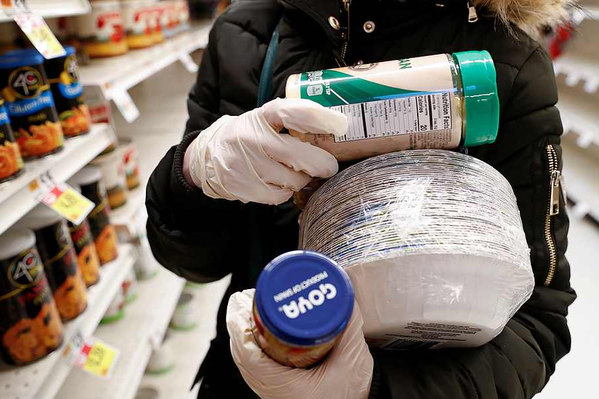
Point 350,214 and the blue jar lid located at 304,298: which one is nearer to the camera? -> blue jar lid located at 304,298
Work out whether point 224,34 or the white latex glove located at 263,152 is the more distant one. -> point 224,34
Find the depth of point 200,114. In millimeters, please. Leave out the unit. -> 788
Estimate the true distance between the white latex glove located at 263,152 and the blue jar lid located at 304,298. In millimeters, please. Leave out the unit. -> 168
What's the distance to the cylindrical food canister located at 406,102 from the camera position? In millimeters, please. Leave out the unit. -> 573
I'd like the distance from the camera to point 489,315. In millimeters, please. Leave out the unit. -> 562
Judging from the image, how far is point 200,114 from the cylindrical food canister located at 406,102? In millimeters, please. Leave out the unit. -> 303
